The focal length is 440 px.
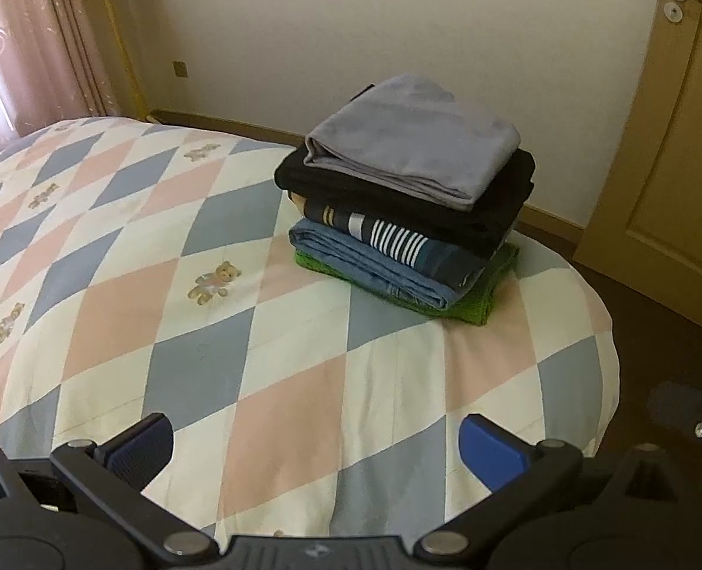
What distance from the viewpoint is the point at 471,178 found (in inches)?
17.00

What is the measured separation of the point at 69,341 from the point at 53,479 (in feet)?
1.71

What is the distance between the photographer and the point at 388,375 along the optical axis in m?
0.50

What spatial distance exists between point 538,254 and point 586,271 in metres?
0.90

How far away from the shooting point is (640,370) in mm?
1134

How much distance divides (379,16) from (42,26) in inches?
50.59

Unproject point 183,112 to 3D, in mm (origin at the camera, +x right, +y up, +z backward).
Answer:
(-825, 882, -1987)

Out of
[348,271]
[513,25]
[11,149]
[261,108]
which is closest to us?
[348,271]

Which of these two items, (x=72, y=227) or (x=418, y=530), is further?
(x=72, y=227)

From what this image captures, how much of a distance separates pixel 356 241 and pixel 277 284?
0.418ft

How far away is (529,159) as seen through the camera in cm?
53.4

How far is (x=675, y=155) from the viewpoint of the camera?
3.255 feet

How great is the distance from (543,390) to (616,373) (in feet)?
0.66

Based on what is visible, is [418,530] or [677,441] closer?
[418,530]

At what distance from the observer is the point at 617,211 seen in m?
1.22

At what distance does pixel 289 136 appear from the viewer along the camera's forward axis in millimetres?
1811

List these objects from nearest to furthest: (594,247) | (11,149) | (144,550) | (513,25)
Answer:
(144,550)
(11,149)
(513,25)
(594,247)

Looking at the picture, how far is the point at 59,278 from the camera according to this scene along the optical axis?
22.29 inches

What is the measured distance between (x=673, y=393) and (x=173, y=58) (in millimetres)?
2393

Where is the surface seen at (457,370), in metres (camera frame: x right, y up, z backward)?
(0.129, -0.101, -0.513)

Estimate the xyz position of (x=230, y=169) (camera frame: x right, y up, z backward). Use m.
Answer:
(-0.213, 0.210, -0.755)

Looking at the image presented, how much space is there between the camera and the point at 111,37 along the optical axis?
1531 mm

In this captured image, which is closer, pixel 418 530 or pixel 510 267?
pixel 418 530
